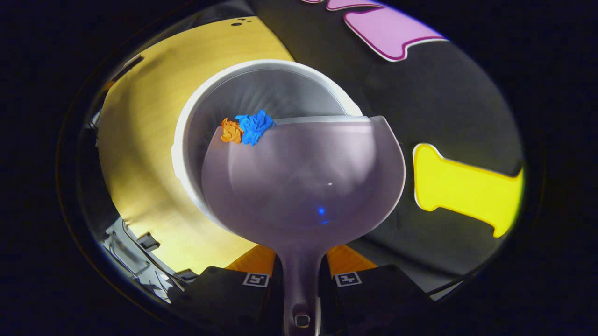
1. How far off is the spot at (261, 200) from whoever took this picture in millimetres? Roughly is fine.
159 millimeters.
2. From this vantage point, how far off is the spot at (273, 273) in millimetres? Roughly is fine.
76 millimeters.
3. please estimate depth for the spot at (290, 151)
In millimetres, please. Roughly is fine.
167 millimeters.
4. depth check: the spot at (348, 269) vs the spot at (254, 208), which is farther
The spot at (254, 208).
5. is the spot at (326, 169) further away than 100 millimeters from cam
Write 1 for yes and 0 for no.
1
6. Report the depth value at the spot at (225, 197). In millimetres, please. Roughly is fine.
147 millimeters.
